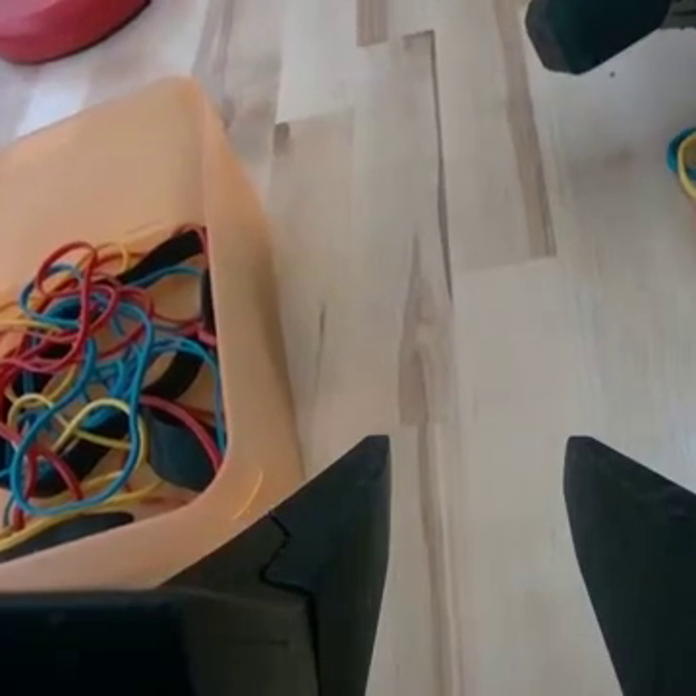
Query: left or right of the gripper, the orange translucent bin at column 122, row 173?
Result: Left.
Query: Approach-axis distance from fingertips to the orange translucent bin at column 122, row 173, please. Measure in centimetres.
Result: 19.1 cm.
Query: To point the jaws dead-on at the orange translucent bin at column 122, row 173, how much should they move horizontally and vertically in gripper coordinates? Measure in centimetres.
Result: Left by 14.5 cm and up by 3.6 cm.
